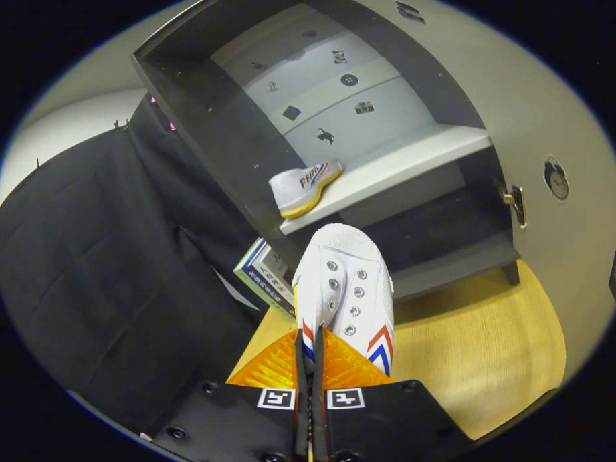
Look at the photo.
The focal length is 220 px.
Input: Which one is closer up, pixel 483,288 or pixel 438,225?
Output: Pixel 483,288
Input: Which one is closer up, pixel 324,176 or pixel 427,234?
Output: Pixel 324,176
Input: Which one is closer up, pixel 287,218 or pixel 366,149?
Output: Pixel 287,218
